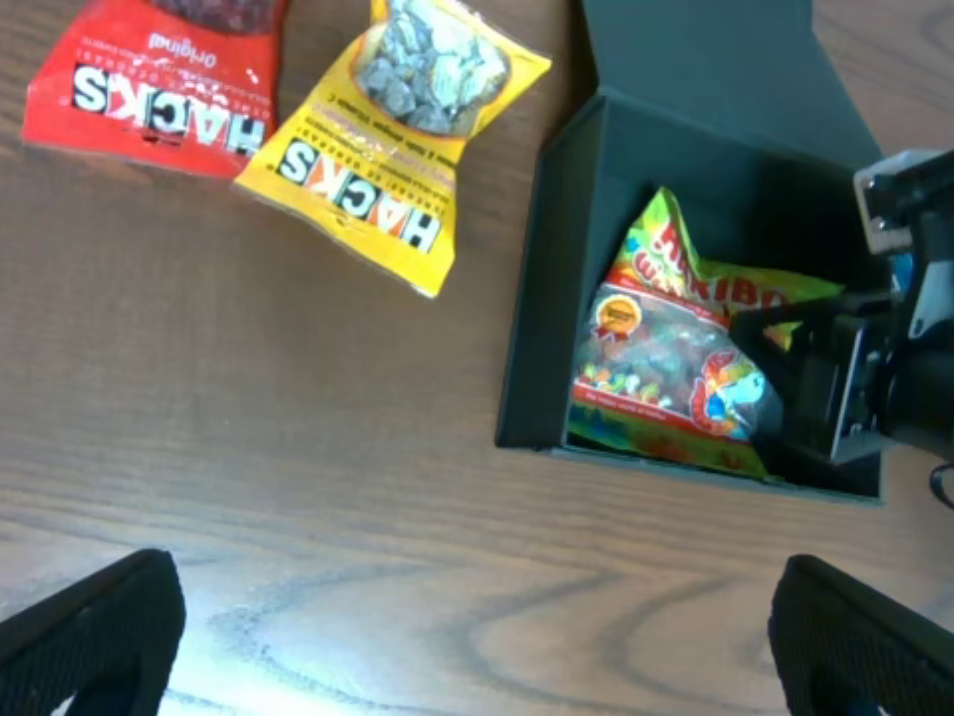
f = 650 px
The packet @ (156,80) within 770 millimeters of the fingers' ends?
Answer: Yes
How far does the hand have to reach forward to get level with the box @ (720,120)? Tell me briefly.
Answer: Looks like 296 millimeters.
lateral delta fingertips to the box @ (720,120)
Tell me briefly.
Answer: About 134 millimeters to the right, I think.
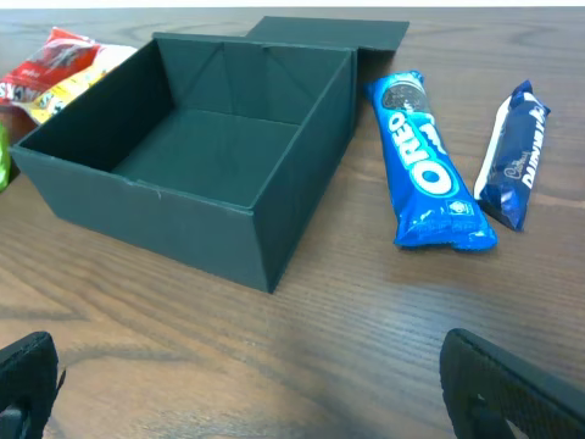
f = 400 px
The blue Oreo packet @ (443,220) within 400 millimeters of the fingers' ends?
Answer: Yes
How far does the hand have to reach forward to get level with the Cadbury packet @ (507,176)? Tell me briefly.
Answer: Looks like 178 millimeters.
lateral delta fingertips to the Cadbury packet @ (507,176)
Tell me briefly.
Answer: About 175 millimeters to the right, I think.
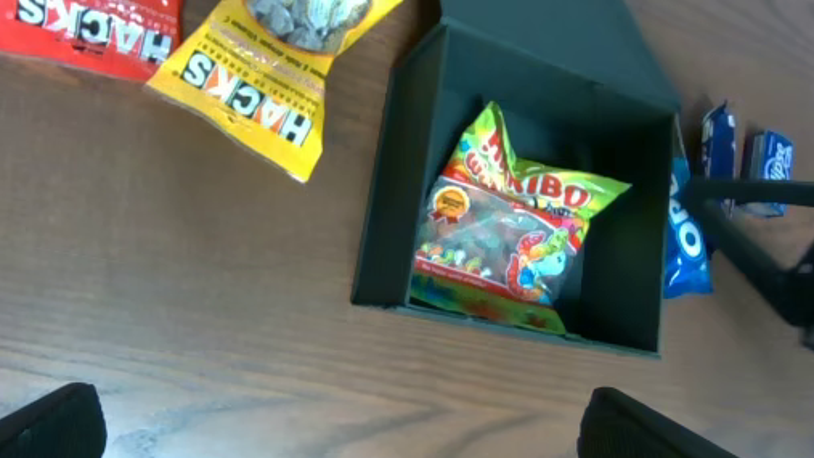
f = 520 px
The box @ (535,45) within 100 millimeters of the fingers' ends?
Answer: No
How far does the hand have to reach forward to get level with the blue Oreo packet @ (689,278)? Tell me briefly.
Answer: Looks like 300 millimeters.
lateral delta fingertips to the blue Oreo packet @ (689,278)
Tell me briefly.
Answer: About 294 millimeters to the right, I think.
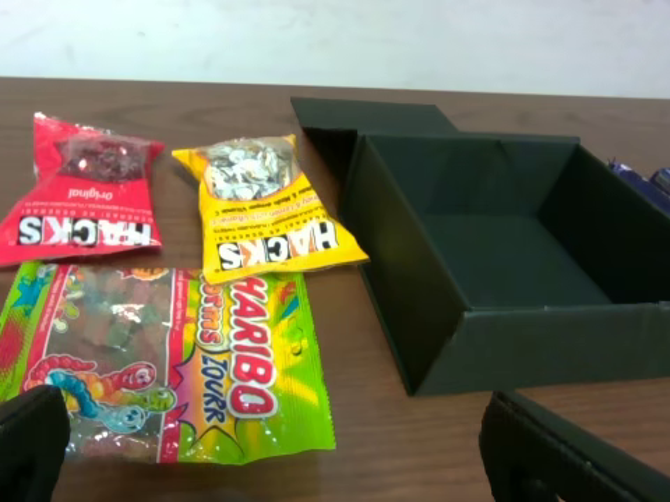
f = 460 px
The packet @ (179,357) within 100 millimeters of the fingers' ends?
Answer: No
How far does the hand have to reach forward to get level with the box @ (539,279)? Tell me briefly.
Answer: Looks like 245 millimeters.
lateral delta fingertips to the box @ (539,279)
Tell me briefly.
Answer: About 216 millimeters to the right, I think.
